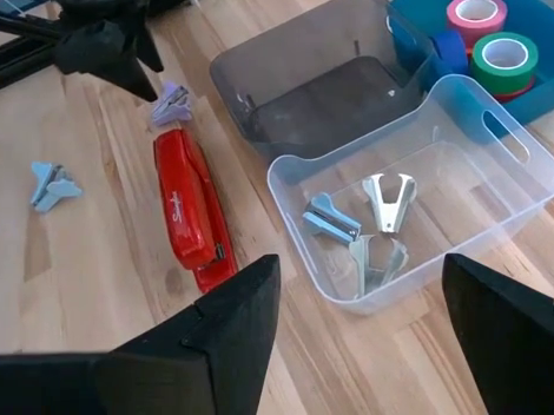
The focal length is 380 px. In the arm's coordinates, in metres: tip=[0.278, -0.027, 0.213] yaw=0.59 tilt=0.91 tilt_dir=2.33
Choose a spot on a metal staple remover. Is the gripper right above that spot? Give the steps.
Metal staple remover: pixel (388, 210)
Spot straight below the gripper: (405, 368)
Offset right in the picture ≈ -0.002 m
Offset up in the picture ≈ 0.131 m
Picture right, in the arm's axes = (cos(yaw), sin(yaw)) = (cos(0.59), sin(0.59)) = (0.831, 0.556)
Picture up, in the arm's axes = (-sin(yaw), cos(yaw)) = (-0.556, 0.831)
Move = offset right * picture right + offset up * picture up = -0.002 * (0.831, 0.556) + 0.131 * (-0.556, 0.831) = (-0.074, 0.108) m
New position = tip + move = (0.278, -0.027) + (-0.074, 0.108) = (0.204, 0.081) m
Length of the move = sqrt((-0.074)^2 + 0.108^2) = 0.131 m
Lined up (within 0.02 m)? 0.131 >= 0.02, so no
